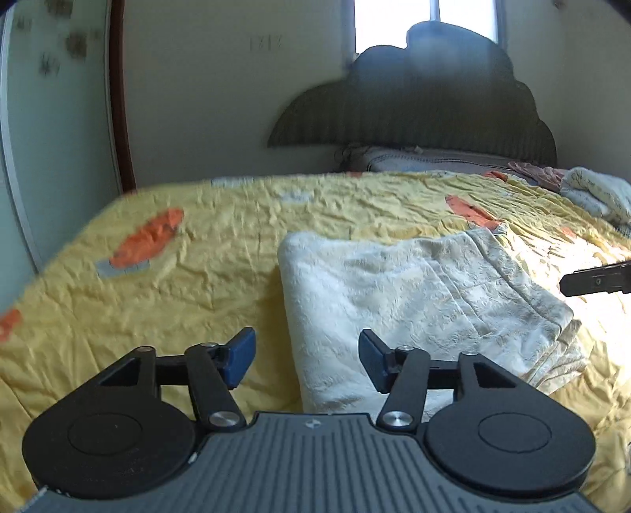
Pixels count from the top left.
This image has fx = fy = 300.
Range to the spot at pixel column 99, row 64, in metres?
About 0.848m.
Could you estimate how far the spot at pixel column 403, row 225 is from the camera, in metres?
About 0.450m.
From the camera's point of view, is the spot at pixel column 210, row 397 more than 0.039m away?
Yes.
distance the spot at pixel column 99, row 64 and the spot at pixel column 403, row 225
I need it in metres.
About 1.481m.
Roughly how much farther back than the spot at pixel column 479, row 318 is the spot at pixel column 321, row 163, in metres?
About 1.196m.
